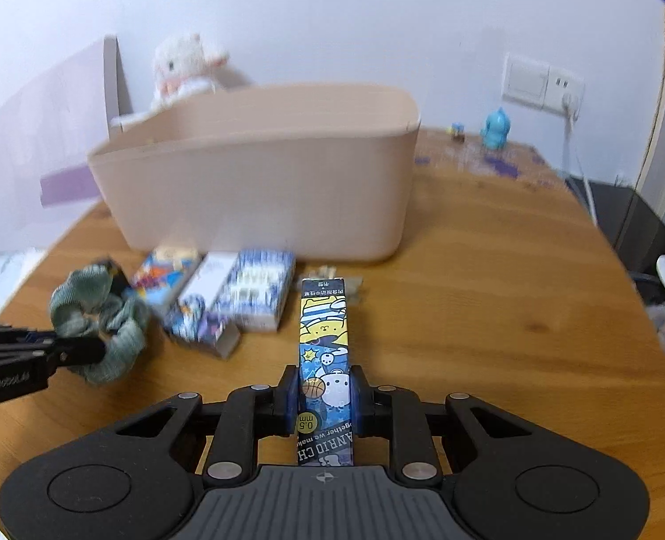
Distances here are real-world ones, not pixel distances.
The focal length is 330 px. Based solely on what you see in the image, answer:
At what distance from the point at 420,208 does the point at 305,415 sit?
0.939 ft

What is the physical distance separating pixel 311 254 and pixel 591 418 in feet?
0.829

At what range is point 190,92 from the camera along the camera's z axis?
1.526 ft

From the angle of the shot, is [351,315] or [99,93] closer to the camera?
[351,315]

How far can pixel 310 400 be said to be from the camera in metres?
0.122

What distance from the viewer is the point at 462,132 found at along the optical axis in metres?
0.525

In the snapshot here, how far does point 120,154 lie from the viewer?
0.938ft

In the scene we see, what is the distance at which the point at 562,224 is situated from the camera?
1.098 ft

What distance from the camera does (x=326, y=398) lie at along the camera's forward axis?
12.2cm

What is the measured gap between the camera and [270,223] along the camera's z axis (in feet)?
0.814

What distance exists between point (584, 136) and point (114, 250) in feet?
2.736

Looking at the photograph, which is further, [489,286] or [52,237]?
[52,237]

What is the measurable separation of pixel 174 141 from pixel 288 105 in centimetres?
15.6

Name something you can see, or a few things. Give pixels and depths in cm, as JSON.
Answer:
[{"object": "pen box", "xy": [324, 342], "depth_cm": 14.1}, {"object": "table", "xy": [481, 298], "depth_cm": 24.9}, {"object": "bin", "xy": [260, 187], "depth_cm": 22.5}]

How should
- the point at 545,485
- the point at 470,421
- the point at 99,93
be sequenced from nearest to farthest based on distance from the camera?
the point at 545,485 → the point at 470,421 → the point at 99,93

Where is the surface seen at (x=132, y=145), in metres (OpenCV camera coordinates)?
(-0.221, -0.145, 0.304)

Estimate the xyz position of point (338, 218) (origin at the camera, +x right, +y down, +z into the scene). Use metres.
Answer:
(0.004, -0.038, 0.241)

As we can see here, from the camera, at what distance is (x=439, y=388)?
0.193 metres
